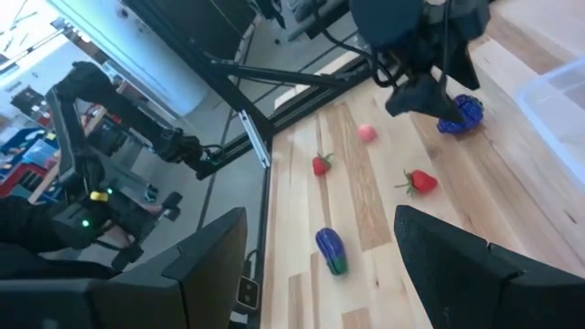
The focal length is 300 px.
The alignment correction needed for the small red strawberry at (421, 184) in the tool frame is 16.1cm to the right and 10.7cm down.
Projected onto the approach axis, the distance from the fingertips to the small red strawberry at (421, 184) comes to 26.9cm.
